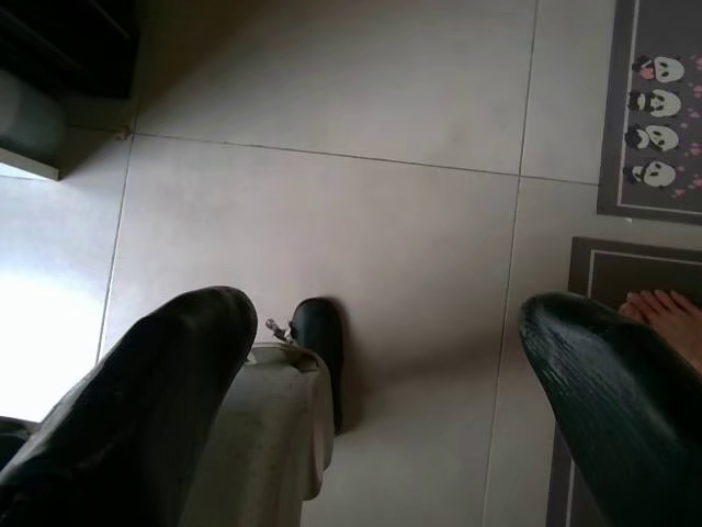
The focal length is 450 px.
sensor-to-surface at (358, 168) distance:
0.664 meters
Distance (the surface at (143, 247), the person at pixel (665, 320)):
0.763 meters
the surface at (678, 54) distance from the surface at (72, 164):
0.932 meters
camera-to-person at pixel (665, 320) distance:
0.611 meters
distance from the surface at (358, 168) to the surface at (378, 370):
0.300 meters
